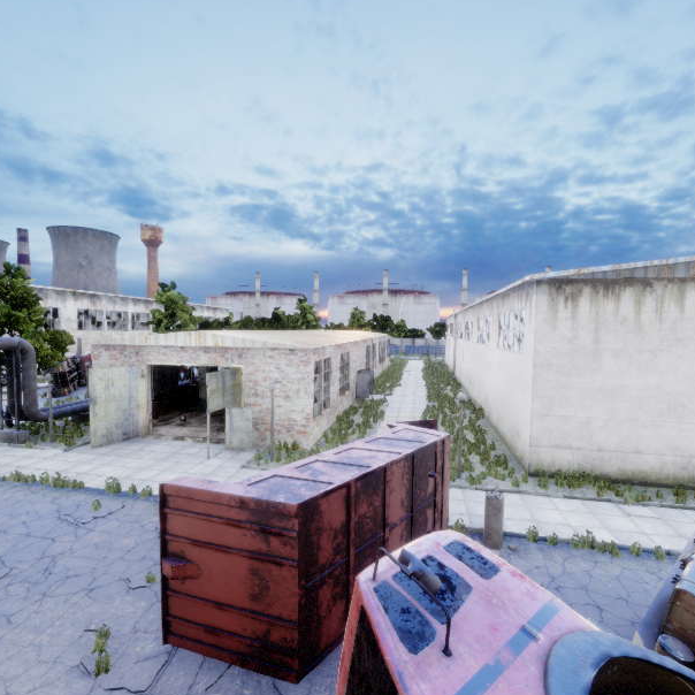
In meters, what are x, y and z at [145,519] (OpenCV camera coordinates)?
(-6.28, 5.36, 11.29)

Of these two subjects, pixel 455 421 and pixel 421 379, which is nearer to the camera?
pixel 455 421

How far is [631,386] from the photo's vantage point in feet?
46.7

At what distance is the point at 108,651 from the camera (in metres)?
6.60

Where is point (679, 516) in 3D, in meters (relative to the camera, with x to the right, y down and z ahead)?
(10.81, 5.52, 12.03)

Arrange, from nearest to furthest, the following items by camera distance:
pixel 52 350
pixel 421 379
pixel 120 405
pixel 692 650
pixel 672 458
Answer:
pixel 692 650 → pixel 672 458 → pixel 120 405 → pixel 52 350 → pixel 421 379

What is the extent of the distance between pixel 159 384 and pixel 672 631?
26891mm

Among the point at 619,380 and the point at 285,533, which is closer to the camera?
the point at 285,533

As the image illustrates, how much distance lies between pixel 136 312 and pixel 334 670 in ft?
181

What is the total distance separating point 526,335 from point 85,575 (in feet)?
55.1

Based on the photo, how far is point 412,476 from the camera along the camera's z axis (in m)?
8.64

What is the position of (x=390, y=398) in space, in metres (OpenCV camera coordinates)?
(3.70, 4.48, 31.74)

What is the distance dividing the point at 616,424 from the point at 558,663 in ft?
46.3

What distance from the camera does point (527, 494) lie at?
1346cm

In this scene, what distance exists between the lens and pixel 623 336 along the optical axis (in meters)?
14.2

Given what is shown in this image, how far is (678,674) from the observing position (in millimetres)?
3279

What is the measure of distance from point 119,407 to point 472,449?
17.7 meters

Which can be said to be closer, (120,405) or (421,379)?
(120,405)

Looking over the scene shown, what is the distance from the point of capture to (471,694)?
292cm

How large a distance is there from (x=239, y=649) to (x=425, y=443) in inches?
218

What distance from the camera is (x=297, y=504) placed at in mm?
5878

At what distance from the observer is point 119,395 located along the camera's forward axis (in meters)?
18.4

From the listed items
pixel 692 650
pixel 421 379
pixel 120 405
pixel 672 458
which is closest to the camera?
pixel 692 650
